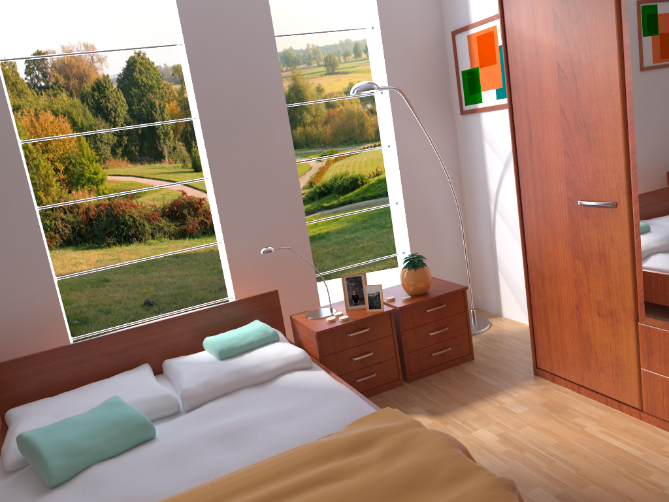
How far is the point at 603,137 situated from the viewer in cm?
225

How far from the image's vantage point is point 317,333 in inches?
110

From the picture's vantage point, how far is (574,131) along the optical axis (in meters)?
2.37

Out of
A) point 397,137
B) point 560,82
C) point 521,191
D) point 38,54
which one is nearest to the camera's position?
point 560,82

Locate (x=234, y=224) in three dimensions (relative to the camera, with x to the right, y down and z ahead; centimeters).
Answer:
(-57, -15, 330)

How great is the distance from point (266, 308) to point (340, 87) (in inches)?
114

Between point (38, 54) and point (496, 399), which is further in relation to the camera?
point (38, 54)

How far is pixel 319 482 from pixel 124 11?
14.6 feet

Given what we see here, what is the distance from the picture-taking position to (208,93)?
3156mm

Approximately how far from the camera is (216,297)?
542cm

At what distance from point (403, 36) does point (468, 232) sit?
1349 millimetres

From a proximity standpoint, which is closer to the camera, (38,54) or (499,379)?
(499,379)

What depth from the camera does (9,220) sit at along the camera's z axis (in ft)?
9.31

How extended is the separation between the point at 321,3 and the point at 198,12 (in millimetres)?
2411

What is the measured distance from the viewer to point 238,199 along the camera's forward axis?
3.29 metres

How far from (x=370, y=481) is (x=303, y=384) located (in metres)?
0.85

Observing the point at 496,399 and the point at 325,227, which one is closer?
the point at 496,399

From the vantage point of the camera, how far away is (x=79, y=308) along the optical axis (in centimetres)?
493

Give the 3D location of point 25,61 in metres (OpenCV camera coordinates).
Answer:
(-2.43, -1.49, 4.56)

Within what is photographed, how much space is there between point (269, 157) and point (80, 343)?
141cm

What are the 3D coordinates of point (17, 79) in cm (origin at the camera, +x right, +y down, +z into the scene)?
(-248, -135, 455)

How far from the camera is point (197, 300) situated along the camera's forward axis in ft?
17.6

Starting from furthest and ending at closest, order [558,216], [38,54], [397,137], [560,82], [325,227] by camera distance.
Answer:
[325,227] > [38,54] > [397,137] > [558,216] > [560,82]
